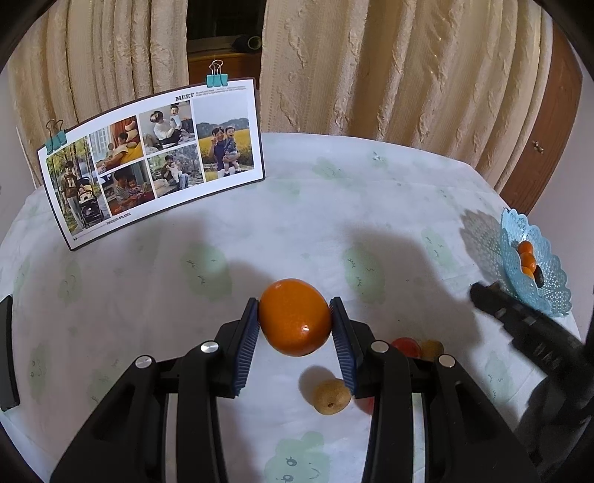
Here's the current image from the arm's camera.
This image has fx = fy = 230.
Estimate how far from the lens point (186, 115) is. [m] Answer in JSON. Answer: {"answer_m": 0.211}
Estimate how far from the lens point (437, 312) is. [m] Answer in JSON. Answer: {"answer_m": 0.193}
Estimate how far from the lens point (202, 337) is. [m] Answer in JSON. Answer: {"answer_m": 0.162}
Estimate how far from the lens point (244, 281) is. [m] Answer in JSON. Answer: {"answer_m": 0.201}
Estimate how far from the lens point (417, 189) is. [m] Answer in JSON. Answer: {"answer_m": 0.339}
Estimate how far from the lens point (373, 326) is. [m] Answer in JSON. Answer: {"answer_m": 0.182}
